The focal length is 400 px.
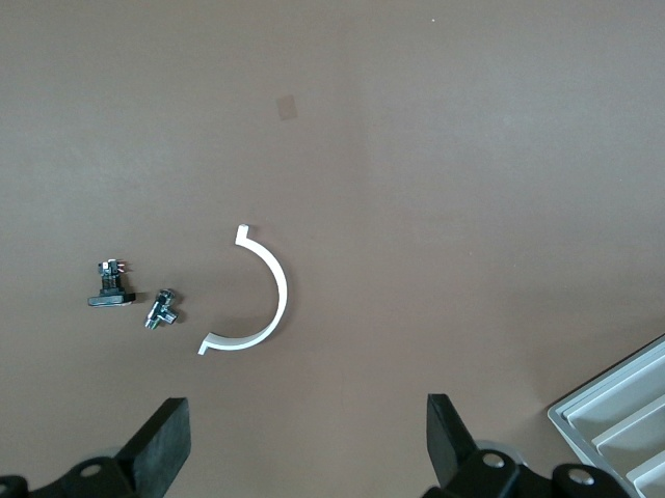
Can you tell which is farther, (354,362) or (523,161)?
(354,362)

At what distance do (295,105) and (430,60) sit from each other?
0.18 meters

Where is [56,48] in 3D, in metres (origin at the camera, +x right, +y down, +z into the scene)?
(-0.368, -0.271, 0.527)

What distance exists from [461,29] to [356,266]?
0.33 m

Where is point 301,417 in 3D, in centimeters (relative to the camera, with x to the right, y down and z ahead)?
(-5.0, 24.4, 59.7)

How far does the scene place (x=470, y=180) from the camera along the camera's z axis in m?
0.53

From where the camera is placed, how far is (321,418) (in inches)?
23.44

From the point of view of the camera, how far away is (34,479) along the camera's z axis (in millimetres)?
630

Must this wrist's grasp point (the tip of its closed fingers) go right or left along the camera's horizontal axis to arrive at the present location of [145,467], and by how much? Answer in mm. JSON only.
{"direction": "left", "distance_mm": 45}

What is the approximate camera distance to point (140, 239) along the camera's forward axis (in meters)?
0.56

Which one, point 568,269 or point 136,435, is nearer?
point 136,435

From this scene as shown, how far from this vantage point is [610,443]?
48.4cm

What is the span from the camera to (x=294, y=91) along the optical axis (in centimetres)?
52.4

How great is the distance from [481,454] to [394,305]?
1.508 feet

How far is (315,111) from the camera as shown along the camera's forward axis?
0.53 meters

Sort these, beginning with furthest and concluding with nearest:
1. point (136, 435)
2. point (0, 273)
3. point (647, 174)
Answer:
point (0, 273), point (647, 174), point (136, 435)

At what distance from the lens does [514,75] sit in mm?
511

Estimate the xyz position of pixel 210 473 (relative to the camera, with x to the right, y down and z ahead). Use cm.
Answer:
(-19.4, 34.1, 61.7)

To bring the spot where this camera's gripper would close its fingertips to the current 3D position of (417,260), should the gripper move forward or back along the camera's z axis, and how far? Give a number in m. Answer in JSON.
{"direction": "forward", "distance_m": 0.389}

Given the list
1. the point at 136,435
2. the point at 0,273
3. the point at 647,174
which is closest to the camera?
the point at 136,435

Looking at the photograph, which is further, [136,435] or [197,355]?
[197,355]

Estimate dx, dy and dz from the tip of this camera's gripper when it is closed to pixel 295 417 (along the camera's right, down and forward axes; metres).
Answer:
(-0.049, 0.182, 0.433)

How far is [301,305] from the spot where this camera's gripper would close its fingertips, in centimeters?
40.7

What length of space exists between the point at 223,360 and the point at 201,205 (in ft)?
0.74

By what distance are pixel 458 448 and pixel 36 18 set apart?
2.266 ft

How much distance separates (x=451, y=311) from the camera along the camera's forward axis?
1.847 ft

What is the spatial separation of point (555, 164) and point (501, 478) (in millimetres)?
526
